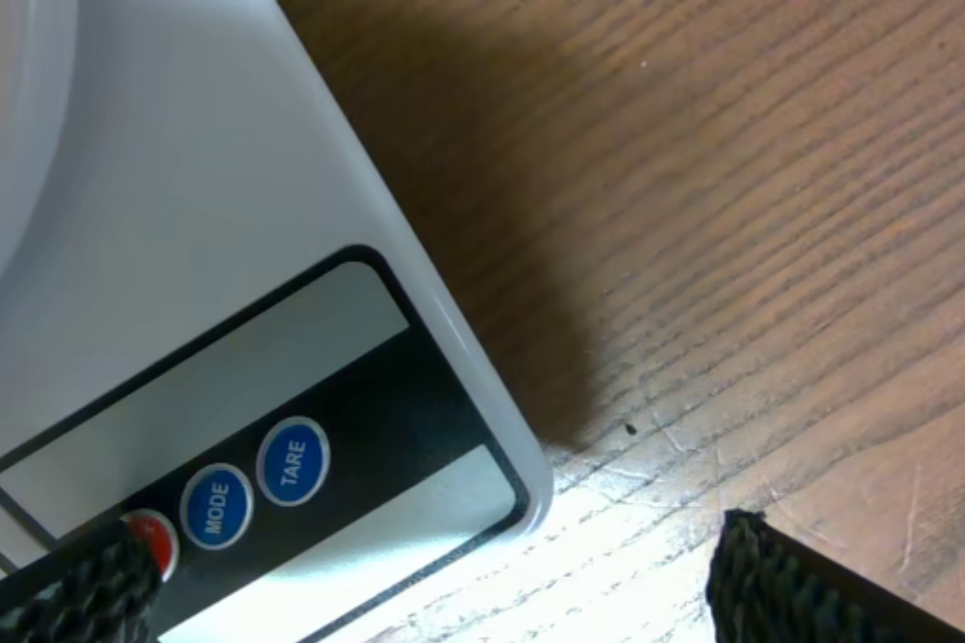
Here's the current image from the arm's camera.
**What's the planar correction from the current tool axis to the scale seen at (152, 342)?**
left: 1.6 inches, up: 1.3 inches

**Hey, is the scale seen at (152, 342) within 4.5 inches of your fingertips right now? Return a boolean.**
true

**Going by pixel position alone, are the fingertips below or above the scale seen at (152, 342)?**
below

